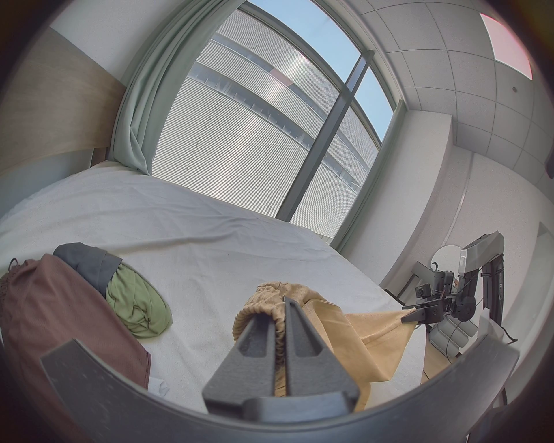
Prompt: What's the distance from my viewpoint to the spot at pixel (x=289, y=146)? (Unit: inches)
Response: 52 in.

Prompt: Could you work out the distance between the spot at pixel (x=289, y=146) and the spot at pixel (x=309, y=88)? (Unit: inches)
Response: 25 in.

Prompt: Depth to the spot at pixel (x=282, y=191), please. (Unit: inches)
Response: 60 in.

